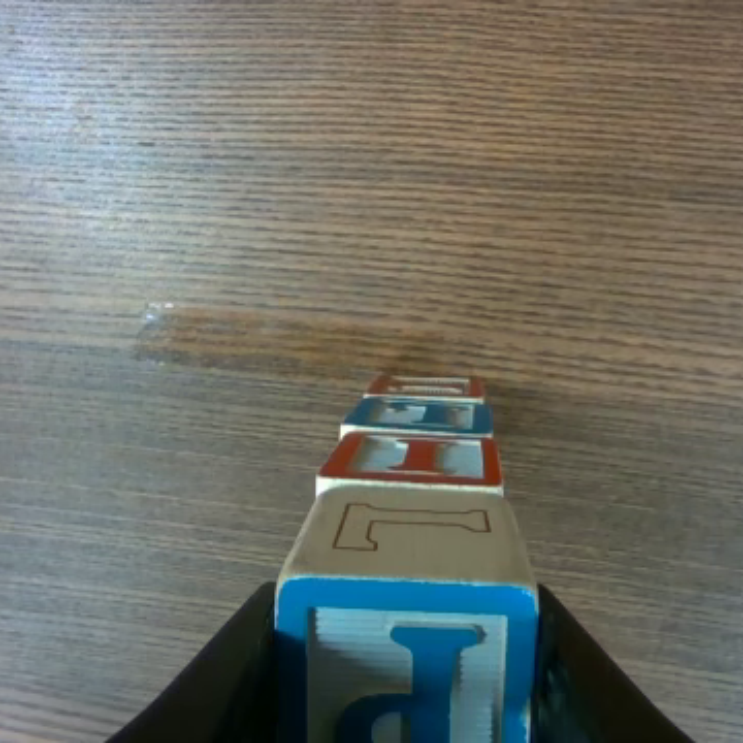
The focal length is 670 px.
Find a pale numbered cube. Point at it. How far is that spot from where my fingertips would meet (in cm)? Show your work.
Where the fingertips would meet: at (402, 616), depth ≈ 9.5 cm
Pale numbered cube: at (407, 595), depth ≈ 7.4 cm
Forward = object depth - fingertip depth = 7.4 - 9.5 = -2.1 cm
Right of the fingertips ≈ 0.1 cm
Down from the fingertips ≈ -1.0 cm
Straight-line distance = √(forward² + right² + down²) = √((-2.1)² + 0.1² + (-1.0)²) = 2.3 cm
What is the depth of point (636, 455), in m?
0.190
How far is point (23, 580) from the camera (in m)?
0.217
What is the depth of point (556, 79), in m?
0.176
